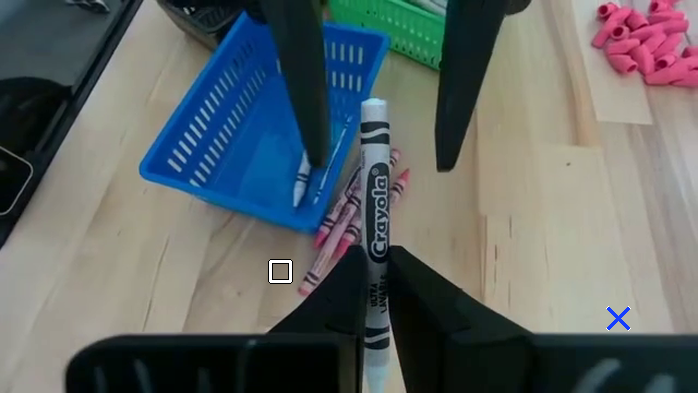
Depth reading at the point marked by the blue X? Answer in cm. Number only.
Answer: 21.1
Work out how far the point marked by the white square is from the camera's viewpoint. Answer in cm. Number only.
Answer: 23.4
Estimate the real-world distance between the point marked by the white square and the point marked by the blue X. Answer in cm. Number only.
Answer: 21.1
